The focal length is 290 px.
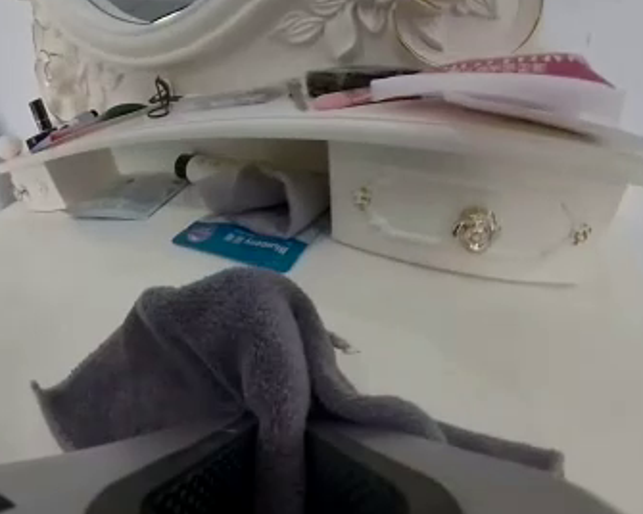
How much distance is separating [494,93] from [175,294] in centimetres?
14.5

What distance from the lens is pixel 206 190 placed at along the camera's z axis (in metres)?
0.20

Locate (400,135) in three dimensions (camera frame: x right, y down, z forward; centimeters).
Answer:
(3.6, -5.5, 12.7)

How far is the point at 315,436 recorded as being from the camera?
8.3 centimetres

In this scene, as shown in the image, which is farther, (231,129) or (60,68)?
(60,68)

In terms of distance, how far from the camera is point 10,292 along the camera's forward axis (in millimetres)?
187

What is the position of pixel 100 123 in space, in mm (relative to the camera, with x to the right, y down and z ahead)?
(-248, -160, 263)

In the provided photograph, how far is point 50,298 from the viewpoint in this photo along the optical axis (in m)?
0.18

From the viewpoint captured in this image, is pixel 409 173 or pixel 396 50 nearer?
pixel 409 173

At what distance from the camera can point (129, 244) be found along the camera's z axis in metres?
0.23

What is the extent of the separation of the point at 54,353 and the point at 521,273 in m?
0.30

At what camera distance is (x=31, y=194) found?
0.997 ft

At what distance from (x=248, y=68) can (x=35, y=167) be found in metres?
0.32

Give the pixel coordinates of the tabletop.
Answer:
(561, 346)

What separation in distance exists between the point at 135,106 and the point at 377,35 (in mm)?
268

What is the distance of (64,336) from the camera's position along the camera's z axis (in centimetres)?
14.8

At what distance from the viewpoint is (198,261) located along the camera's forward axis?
20.1cm

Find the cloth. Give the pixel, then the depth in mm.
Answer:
[233,346], 97 mm

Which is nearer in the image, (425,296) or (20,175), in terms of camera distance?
(425,296)
